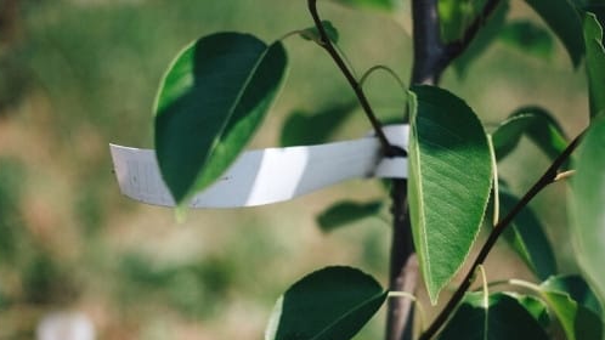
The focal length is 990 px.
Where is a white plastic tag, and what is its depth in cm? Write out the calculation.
Location: (266, 171)
Edge pixels: (120, 186), (405, 159)
Size in pixels = √((405 − 120)² + (186 − 159)²) = 286 px
True size ≈ 11.7 cm
Distance = focal length × true size ÷ size in pixels = 990 × 11.7 ÷ 286 = 40.5 cm
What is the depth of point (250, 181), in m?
0.394
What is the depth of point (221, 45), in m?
0.380
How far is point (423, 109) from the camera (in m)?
0.395
